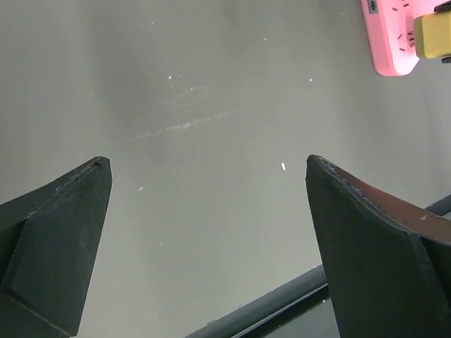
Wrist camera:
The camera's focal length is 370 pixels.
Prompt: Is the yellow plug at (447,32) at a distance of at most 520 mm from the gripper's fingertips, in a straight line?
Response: yep

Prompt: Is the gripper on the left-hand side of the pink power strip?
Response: yep

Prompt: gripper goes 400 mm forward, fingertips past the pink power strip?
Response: yep

